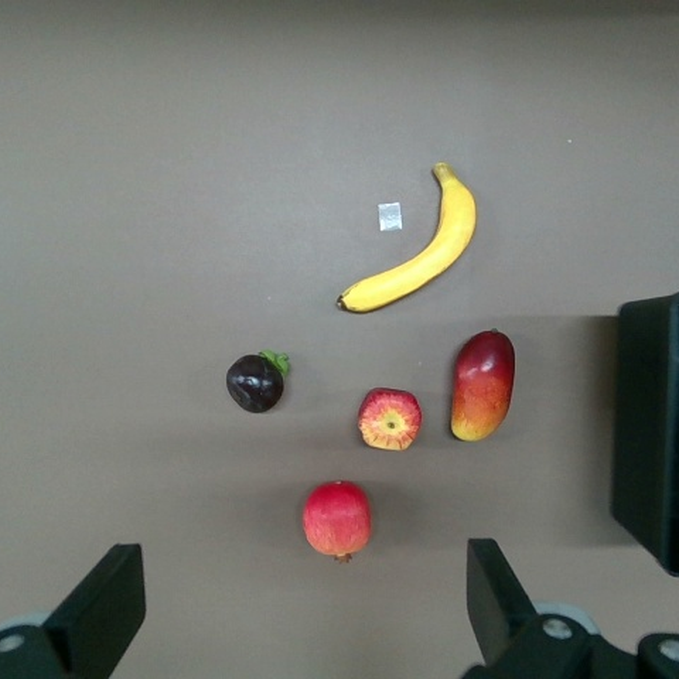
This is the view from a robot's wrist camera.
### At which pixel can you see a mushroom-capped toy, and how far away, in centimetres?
Can't see any mushroom-capped toy.

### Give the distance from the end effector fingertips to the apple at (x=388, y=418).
About 40.3 cm.

